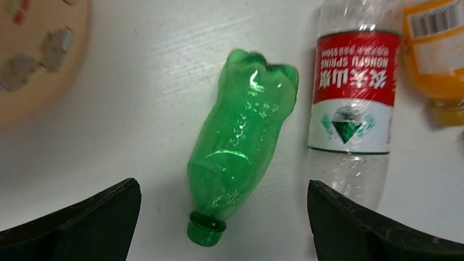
> After rotating this photo by 360 degrees, is the stubby orange bottle at 442,24 to the right or left of the green bottle at 236,143?
Right.
> With sorted(objs, key=lambda o: -o.x), would the stubby orange bottle at 442,24 appear after or before a detection at the image's centre column?
Before.
